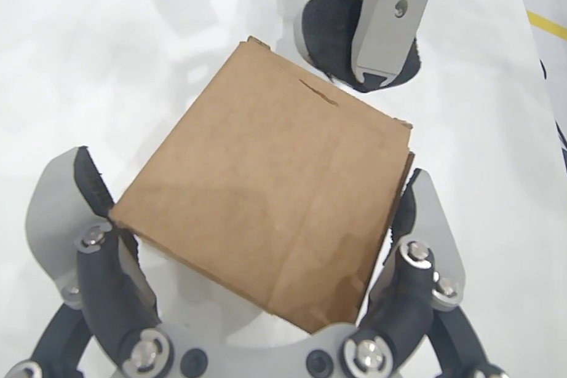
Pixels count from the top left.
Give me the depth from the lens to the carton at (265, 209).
approx. 3.6 inches
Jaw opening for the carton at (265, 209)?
approx. 3.2 inches
